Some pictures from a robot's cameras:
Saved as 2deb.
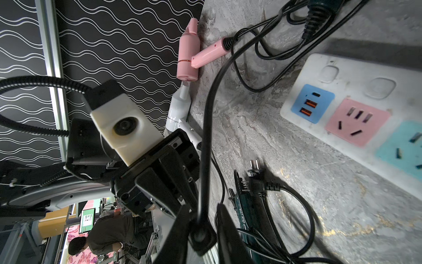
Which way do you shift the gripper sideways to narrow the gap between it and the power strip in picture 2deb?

right

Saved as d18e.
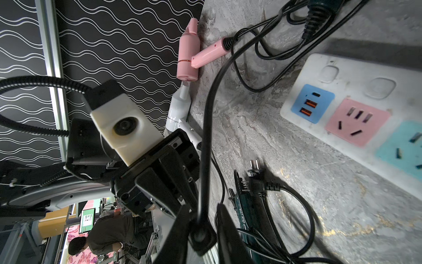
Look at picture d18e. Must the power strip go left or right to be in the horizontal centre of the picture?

left

